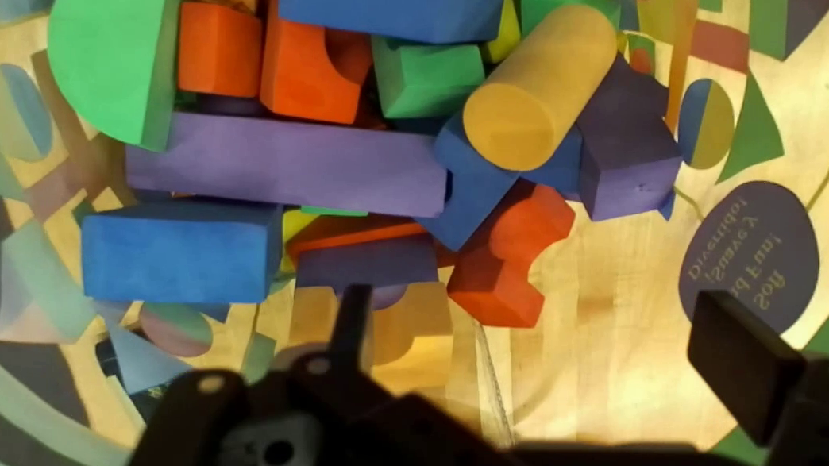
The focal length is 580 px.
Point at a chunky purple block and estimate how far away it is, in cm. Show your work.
Pixel: (234, 158)
Endpoints: (128, 146), (445, 178)
Span in the image = √((445 − 128)² + (178 − 146)²) = 319 px
Real span ≈ 14.9 cm
Distance from the camera = focal length × real span ÷ span in the image = 580 × 14.9 ÷ 319 = 27.1 cm
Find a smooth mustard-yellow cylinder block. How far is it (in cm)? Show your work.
Pixel: (524, 108)
Endpoints: (510, 55), (577, 117)
Span in the image = √((577 − 510)² + (117 − 55)²) = 91 px
Real span ≈ 3.7 cm
Distance from the camera = focal length × real span ÷ span in the image = 580 × 3.7 ÷ 91 = 23.6 cm
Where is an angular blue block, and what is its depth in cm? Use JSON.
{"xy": [185, 251], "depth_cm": 24.7}
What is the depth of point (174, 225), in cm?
24.4
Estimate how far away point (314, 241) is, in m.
0.327
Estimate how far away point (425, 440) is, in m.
0.086
